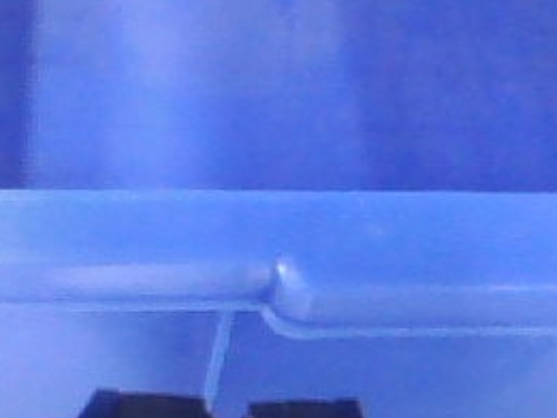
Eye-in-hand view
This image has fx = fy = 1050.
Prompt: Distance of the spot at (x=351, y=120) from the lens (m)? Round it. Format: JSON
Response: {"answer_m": 0.44}

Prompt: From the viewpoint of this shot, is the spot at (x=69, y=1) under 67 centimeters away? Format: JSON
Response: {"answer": true}

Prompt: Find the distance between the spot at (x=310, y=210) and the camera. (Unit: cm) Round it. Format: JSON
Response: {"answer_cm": 20}

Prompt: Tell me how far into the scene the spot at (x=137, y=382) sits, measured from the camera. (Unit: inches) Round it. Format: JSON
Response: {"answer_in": 9}

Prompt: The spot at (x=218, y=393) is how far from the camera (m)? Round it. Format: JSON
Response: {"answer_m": 0.24}

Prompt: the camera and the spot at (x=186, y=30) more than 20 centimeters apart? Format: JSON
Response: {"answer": true}

